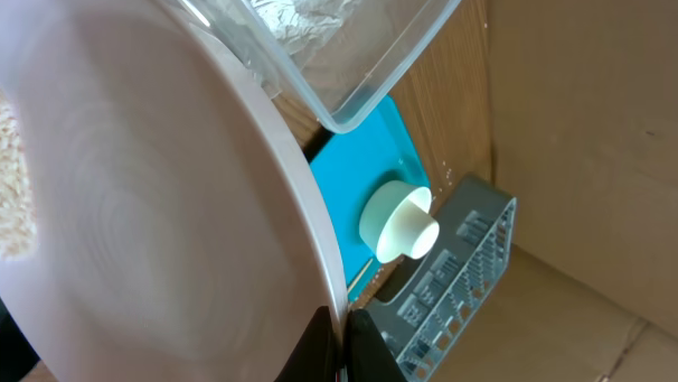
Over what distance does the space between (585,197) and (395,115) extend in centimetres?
50.5

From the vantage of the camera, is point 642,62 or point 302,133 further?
point 642,62

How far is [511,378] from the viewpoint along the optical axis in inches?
41.71

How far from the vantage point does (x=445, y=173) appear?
65.8cm

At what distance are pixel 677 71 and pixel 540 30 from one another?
149 mm

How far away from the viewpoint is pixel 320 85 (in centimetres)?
33.4

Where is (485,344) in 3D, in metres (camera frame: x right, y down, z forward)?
(0.455, 0.477, 1.116)

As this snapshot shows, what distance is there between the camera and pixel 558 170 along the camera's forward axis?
0.682 meters

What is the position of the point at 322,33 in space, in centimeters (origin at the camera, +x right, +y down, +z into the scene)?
(-1.2, -11.5, 26.7)

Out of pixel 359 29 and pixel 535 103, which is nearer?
pixel 359 29

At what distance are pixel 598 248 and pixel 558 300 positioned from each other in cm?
32.8

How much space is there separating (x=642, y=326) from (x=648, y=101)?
86.5 centimetres

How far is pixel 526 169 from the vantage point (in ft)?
2.490

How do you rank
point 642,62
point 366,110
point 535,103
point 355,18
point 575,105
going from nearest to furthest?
point 366,110, point 355,18, point 642,62, point 575,105, point 535,103

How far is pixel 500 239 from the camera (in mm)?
917

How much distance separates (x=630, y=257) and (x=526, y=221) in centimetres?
24.7

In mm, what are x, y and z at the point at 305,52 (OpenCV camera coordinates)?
(-26, -111, 292)

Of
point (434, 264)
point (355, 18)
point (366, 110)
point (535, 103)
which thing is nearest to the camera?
point (366, 110)

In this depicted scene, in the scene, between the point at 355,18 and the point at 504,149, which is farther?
the point at 504,149

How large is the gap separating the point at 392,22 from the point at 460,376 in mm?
1105

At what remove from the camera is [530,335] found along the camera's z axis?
3.534 feet

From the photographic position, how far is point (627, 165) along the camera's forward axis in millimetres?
546

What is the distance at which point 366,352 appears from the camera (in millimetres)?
67
